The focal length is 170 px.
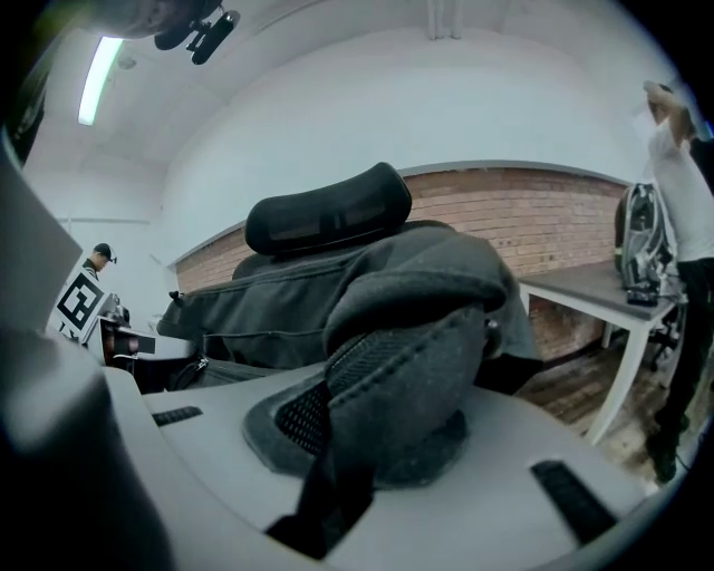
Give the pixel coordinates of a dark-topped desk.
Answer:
(591, 283)

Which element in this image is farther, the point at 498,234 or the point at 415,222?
the point at 498,234

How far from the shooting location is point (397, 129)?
0.72m

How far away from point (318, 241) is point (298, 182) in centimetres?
84.2

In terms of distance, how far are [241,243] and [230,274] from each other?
335 millimetres

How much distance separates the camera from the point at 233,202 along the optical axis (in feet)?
3.54

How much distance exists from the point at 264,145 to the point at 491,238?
64.58 inches

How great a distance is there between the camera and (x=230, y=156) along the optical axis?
103.8 cm

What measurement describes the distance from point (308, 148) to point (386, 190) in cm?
96.7

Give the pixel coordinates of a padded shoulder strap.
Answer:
[401, 379]

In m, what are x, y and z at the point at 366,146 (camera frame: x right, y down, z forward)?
(0.044, -0.761, 0.783)

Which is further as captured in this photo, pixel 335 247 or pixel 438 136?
pixel 438 136

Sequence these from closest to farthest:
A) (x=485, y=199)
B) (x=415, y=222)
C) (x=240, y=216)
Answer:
(x=415, y=222) < (x=485, y=199) < (x=240, y=216)

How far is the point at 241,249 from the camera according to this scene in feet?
4.12

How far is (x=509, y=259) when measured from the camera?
78.0cm

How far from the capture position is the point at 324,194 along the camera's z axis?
0.34 metres

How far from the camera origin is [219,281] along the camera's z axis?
140.6 centimetres

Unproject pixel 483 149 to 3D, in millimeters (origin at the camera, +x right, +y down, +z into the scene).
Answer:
(660, -707, 624)

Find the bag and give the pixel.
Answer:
(279,300)

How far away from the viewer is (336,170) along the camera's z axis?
848 mm
